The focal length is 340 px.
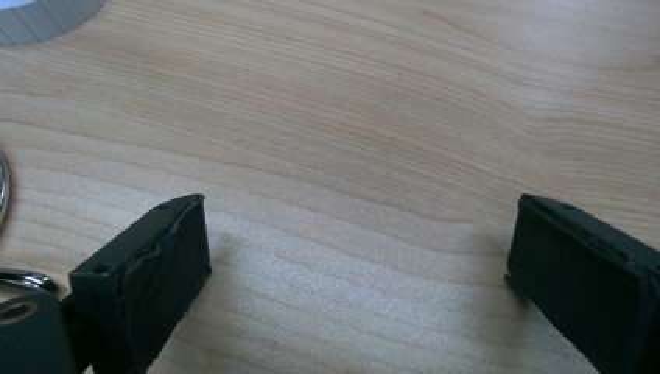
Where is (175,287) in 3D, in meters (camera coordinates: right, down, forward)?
(-0.033, 0.021, 0.072)

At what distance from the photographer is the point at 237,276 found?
97mm

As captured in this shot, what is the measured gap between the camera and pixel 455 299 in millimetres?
94

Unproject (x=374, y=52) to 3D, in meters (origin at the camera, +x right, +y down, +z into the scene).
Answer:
(0.019, -0.056, 0.139)

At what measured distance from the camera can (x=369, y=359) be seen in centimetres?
8.7

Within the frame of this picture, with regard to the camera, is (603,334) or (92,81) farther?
(92,81)

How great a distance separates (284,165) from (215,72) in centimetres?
5.3

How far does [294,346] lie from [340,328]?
1.3 cm

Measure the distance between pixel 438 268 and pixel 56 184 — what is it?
0.125 metres

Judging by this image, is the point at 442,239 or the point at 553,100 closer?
the point at 442,239

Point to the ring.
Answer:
(5,187)

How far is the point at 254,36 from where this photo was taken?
14.3cm

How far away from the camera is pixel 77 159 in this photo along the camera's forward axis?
0.115 metres

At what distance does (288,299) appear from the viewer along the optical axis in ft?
0.308

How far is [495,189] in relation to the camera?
0.110 m

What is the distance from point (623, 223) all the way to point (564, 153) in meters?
0.028

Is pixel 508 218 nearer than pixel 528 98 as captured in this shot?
Yes

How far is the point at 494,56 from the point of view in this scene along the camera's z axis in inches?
5.44
